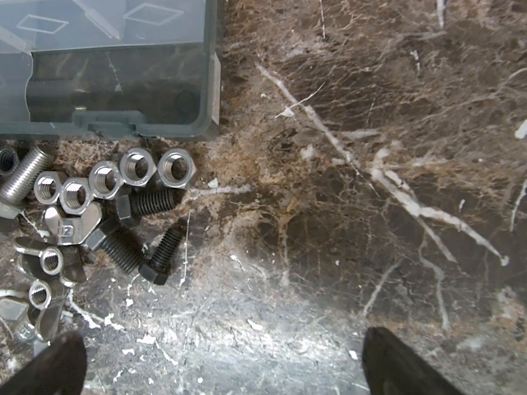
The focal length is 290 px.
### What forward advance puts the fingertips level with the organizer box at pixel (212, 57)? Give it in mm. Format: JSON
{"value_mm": 92}

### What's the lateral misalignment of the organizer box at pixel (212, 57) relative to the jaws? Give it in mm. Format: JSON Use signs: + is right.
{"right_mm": -5}

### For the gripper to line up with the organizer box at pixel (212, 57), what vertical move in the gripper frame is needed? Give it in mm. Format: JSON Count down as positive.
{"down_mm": -73}

